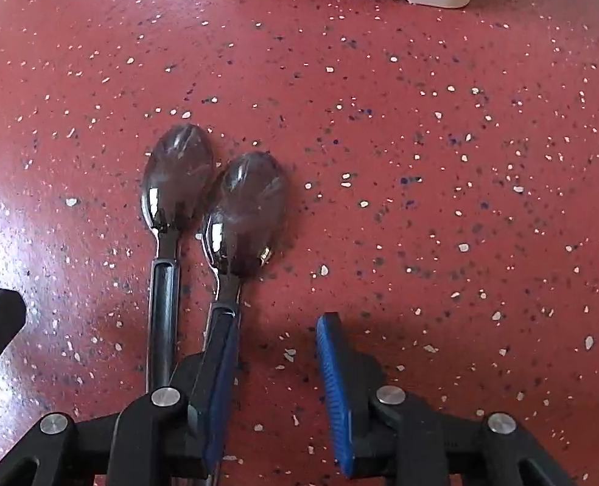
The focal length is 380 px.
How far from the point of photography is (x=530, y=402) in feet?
0.376

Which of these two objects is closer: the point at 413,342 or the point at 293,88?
the point at 413,342

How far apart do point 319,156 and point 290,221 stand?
0.029 metres

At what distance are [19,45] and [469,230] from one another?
327 mm

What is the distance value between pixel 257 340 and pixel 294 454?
45 mm

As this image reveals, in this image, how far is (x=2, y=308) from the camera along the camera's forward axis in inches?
4.37

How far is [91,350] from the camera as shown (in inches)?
5.38

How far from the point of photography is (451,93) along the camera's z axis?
149 millimetres

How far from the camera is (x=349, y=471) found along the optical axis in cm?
6.9

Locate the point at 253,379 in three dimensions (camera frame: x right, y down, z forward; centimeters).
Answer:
(-1.6, 4.9, 12.9)

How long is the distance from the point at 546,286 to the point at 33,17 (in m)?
0.386

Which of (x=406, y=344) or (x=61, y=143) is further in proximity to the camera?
(x=61, y=143)

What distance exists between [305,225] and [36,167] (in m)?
0.151

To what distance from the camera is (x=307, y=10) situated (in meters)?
0.170

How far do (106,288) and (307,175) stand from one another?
0.097 m

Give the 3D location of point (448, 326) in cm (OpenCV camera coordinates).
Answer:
(5.4, 3.0, 12.6)

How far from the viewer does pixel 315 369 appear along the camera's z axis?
128mm

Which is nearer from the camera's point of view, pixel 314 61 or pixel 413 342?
pixel 413 342

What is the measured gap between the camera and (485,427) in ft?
0.226

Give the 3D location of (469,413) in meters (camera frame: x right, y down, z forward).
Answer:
(0.063, 0.063, 0.117)

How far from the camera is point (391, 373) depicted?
12.4cm
